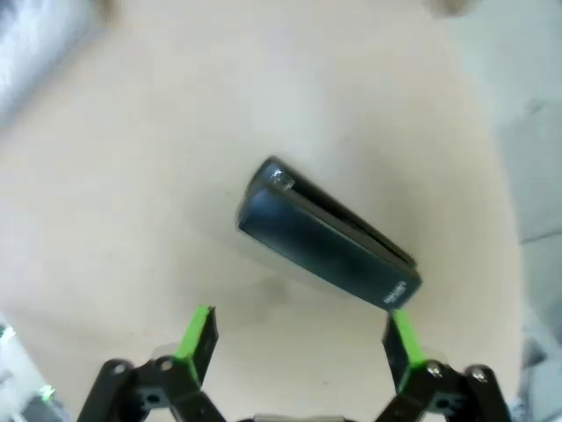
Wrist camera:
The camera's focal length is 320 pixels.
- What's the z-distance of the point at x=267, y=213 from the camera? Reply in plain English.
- The depth is 15.5 centimetres.
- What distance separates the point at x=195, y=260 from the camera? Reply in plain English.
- Roughly 23.5 centimetres.
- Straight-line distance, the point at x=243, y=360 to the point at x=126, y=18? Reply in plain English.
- Straight line: 29.3 centimetres.
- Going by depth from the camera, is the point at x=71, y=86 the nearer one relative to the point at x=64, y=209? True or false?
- True.
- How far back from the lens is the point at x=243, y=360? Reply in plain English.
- The point at x=243, y=360 sits about 25.4 centimetres away.
